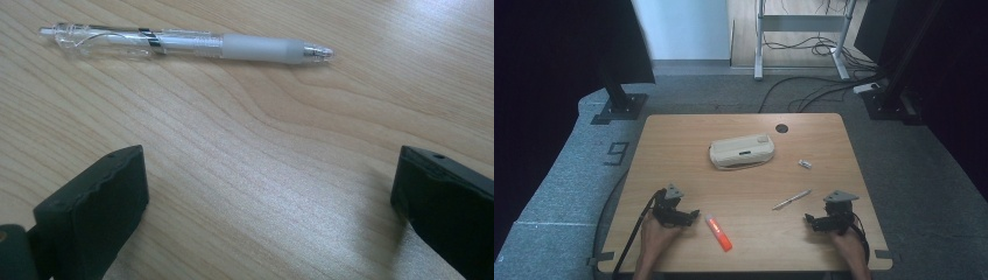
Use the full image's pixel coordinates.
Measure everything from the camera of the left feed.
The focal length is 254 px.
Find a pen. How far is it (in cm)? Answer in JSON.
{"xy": [186, 44], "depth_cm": 12.3}
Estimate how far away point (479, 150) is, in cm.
11.0
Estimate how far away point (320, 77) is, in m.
0.124
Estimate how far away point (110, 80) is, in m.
0.123
